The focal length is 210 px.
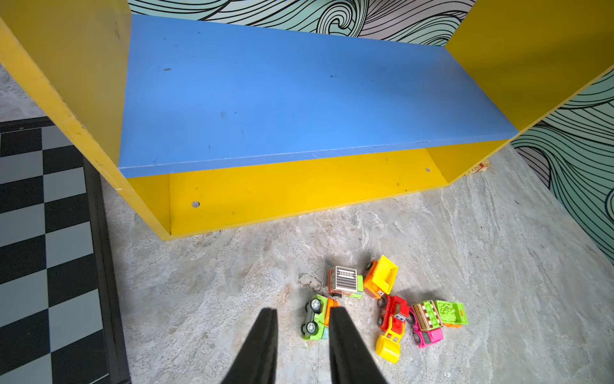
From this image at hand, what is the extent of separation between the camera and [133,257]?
257 millimetres

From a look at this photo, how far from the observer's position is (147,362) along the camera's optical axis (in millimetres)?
219

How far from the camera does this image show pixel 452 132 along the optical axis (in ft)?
0.905

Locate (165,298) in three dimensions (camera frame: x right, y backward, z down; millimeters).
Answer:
(-158, -247, 110)

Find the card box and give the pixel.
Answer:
(478, 167)

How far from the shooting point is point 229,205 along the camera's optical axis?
306 mm

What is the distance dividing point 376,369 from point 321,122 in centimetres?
20.5

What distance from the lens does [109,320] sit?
0.680ft

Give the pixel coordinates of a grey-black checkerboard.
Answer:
(40, 233)

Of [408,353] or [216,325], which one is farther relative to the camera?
[408,353]

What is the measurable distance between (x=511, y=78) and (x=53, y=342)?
0.604 m

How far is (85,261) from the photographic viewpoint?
0.702 ft

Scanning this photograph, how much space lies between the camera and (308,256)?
0.307m

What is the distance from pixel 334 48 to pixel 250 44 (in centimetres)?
11.7

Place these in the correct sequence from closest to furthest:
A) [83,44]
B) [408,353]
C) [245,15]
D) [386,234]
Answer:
[83,44] → [408,353] → [386,234] → [245,15]

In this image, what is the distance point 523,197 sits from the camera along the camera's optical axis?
18.65 inches

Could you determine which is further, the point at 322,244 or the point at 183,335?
the point at 322,244

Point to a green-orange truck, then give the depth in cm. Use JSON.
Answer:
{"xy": [316, 317], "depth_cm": 24.9}

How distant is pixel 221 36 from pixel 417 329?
0.426 m

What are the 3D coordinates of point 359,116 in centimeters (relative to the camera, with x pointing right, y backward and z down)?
(6.5, -24.8, -8.5)
